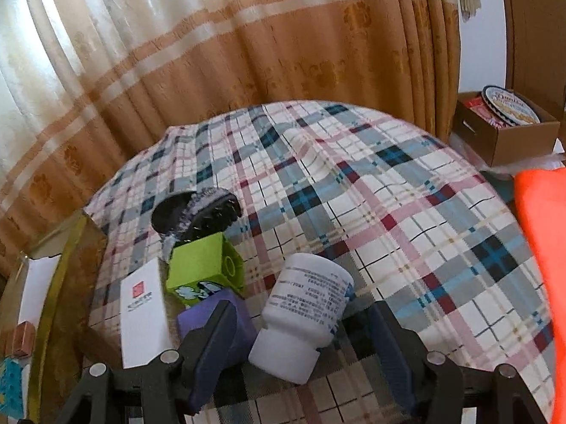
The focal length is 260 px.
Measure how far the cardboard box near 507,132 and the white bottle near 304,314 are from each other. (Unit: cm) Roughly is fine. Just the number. 80
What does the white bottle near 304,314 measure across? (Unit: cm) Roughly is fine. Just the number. 3
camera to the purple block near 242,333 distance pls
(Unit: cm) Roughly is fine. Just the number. 12
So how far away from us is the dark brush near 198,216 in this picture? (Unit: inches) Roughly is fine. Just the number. 7
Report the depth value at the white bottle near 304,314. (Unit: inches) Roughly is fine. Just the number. 4
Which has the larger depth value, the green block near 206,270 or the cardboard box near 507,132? cardboard box
